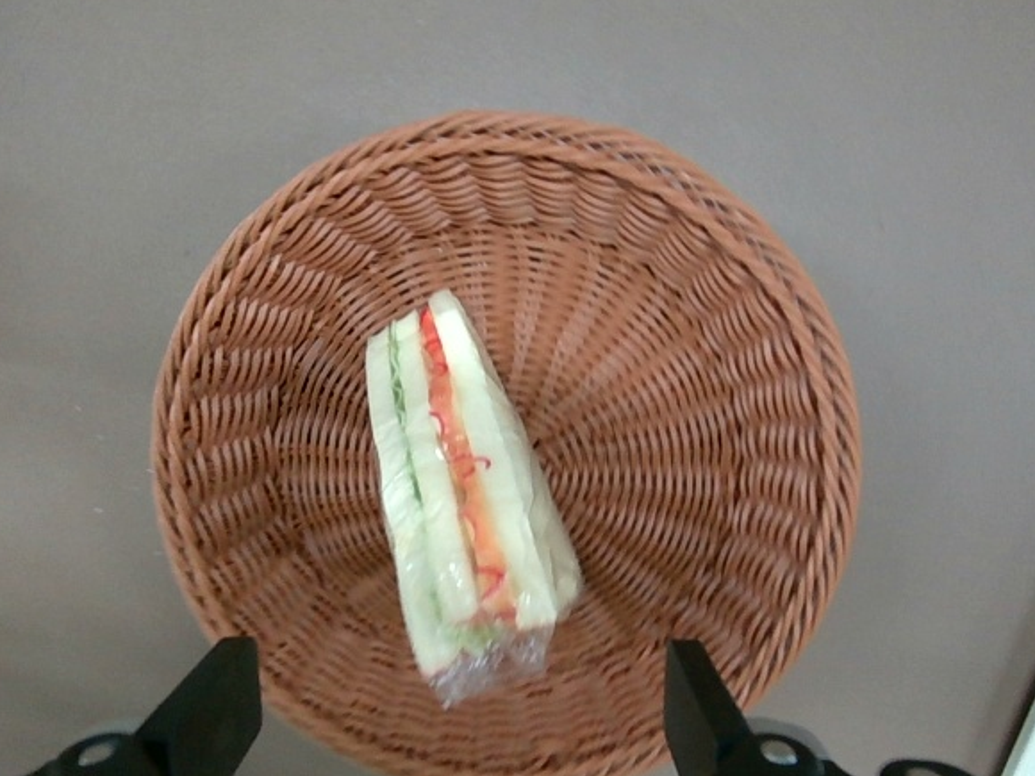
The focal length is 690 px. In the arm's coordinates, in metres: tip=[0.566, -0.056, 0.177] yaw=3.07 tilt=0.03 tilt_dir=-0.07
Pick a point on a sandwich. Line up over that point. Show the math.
Sandwich: at (466, 500)
Going straight down, the gripper lands at: (486, 557)
Gap right in the picture ≈ -0.007 m
Gap up in the picture ≈ 0.015 m
Picture right, in the arm's axes = (cos(yaw), sin(yaw)) = (cos(3.07), sin(3.07)) = (-0.997, 0.072)
Picture up, in the arm's axes = (-sin(yaw), cos(yaw)) = (-0.072, -0.997)
Move = gap right × picture right + gap up × picture up = -0.007 × (-0.997, 0.072) + 0.015 × (-0.072, -0.997) = (0.006, -0.015) m
Goal = tip + move = (0.566, -0.056) + (0.006, -0.015) = (0.572, -0.071) m
Length of the move = √(0.006² + (-0.015)²) = 0.016 m
Lined up before moving (within 0.02 m)? 0.016 < 0.02, so yes
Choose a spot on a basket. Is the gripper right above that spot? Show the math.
Basket: at (711, 348)
Going straight down, the gripper lands at: (486, 557)
Gap right in the picture ≈ 0.097 m
Gap up in the picture ≈ 0.061 m
Picture right, in the arm's axes = (cos(yaw), sin(yaw)) = (cos(3.07), sin(3.07)) = (-0.997, 0.072)
Picture up, in the arm's axes = (-sin(yaw), cos(yaw)) = (-0.072, -0.997)
Move = gap right × picture right + gap up × picture up = 0.097 × (-0.997, 0.072) + 0.061 × (-0.072, -0.997) = (-0.101, -0.054) m
Goal = tip + move = (0.566, -0.056) + (-0.101, -0.054) = (0.465, -0.110) m
Length of the move = √((-0.101)² + (-0.054)²) = 0.115 m
Lined up (within 0.02 m)? 0.115 ≥ 0.02, so no
